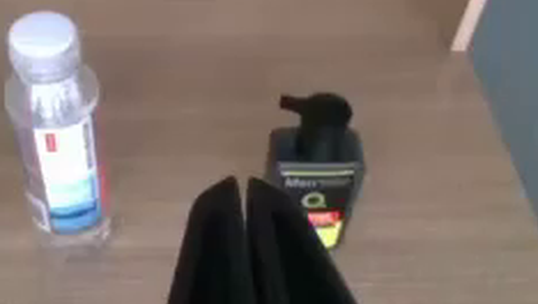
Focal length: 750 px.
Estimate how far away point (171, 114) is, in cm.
66.9
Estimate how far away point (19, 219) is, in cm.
59.4
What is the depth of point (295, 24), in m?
0.748
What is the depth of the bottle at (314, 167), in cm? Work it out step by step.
Physical span ≈ 6.6 cm
Endpoints: (268, 158), (362, 177)
Span in pixels = √((362 − 268)² + (177 − 158)²) = 96 px
Depth = focal length × physical span ÷ span in pixels = 750 × 6.6 ÷ 96 = 51.6 cm
